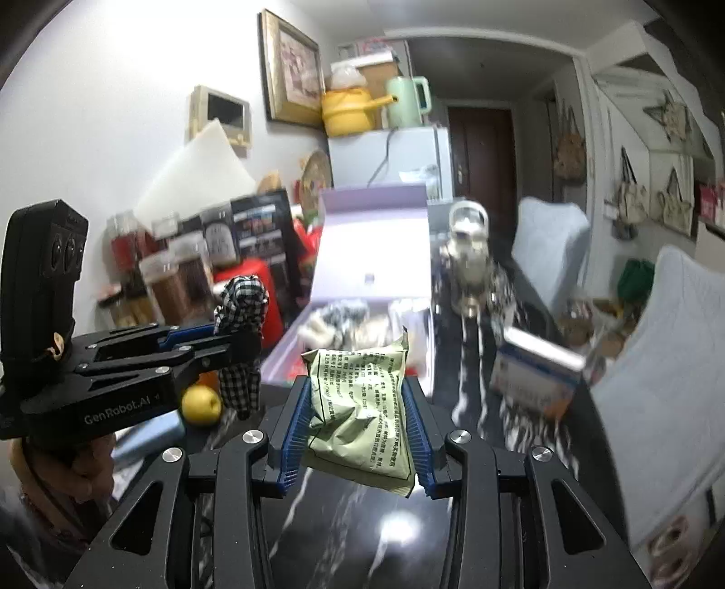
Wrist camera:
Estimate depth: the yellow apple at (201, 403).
0.316 m
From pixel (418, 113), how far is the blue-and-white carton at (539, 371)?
1.101 m
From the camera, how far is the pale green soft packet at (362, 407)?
0.111 m
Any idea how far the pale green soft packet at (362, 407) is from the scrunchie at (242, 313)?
0.092 m
